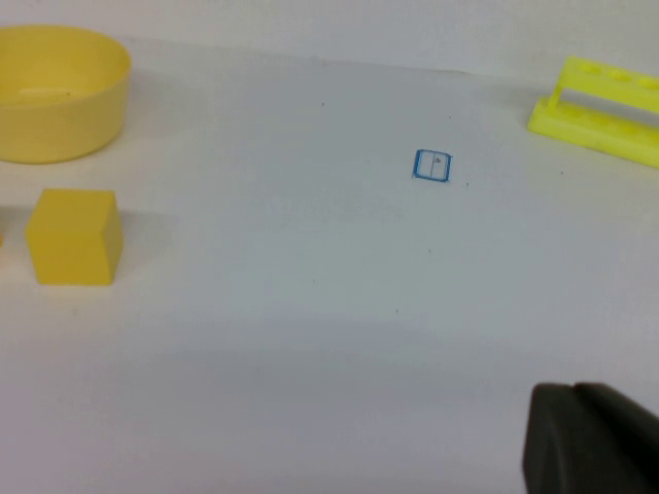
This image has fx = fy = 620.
Prompt: The outer yellow cube at 74,236 less wide than 4.4 inches?
Response: Yes.

Prompt: Estimate depth: the yellow bowl. Reply in plain English.
Response: 18.3 inches from the camera.

Prompt: Identify the one closer to the camera: the yellow rack or the outer yellow cube at 74,236. Reply in plain English.
Response: the outer yellow cube

